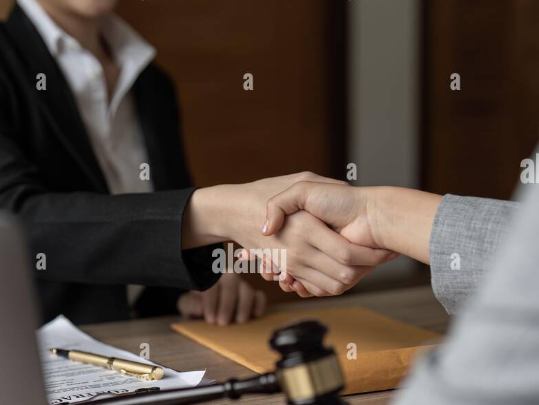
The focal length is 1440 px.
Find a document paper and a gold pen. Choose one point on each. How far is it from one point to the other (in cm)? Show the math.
Document paper: at (95, 377), depth ≈ 149.5 cm
Gold pen: at (112, 363), depth ≈ 151.8 cm
Difference in the image plane ≈ 2.0 cm
Depth difference = 151.8 − 149.5 = 2.3 cm
Straight-line distance = √(difference in the image plane² + depth difference²) = √(2.0² + 2.3²) = 3.0 cm
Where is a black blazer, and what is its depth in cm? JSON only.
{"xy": [61, 173], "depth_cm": 212.0}
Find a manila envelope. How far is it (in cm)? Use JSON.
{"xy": [344, 329], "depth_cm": 169.1}
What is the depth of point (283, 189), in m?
1.725
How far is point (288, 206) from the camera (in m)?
1.697
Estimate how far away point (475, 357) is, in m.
0.970
